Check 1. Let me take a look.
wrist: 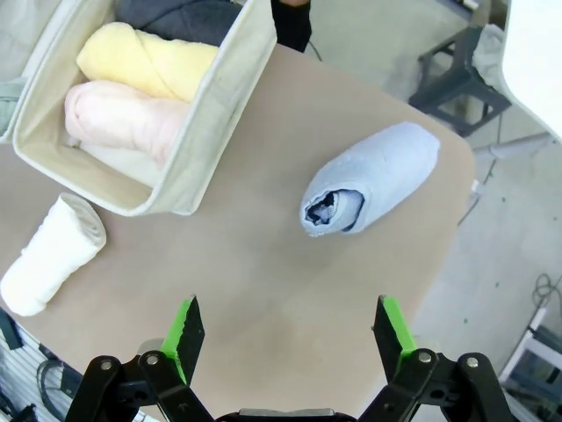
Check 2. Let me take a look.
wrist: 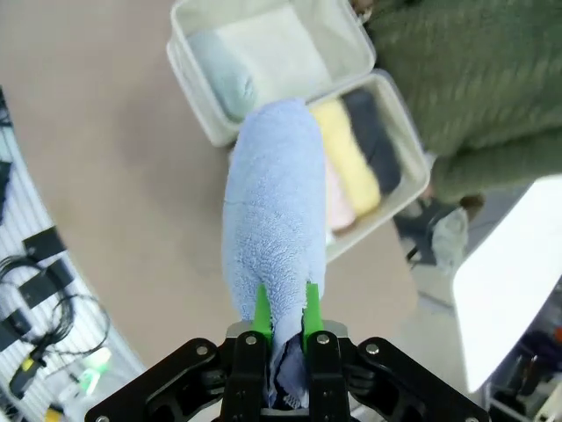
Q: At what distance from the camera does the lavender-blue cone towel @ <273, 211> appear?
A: It's 16.1 cm away.
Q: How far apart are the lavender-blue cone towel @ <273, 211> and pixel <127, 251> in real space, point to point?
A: The distance is about 44.5 cm.
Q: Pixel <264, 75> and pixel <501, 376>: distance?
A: 309.8 cm or so.
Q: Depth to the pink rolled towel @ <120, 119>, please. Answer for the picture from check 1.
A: Approximately 31.3 cm.
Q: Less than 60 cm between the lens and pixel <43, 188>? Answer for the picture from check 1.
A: Yes
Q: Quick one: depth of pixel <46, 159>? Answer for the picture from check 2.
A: About 44.5 cm.
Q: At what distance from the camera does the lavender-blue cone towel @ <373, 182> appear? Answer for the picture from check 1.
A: About 23.3 cm from the camera.
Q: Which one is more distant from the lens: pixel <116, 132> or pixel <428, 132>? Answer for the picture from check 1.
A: Pixel <428, 132> lies farther out.
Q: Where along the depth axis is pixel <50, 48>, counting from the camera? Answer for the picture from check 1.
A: It's roughly 25.9 cm from the lens.
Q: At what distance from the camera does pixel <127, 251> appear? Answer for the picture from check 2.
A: About 51.2 cm.
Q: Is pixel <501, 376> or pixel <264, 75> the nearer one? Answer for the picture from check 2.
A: Pixel <264, 75> is closest.
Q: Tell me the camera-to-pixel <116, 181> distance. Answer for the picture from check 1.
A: Around 35.0 cm.
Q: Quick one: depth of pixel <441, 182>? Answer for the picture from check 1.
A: 39.8 cm or so.
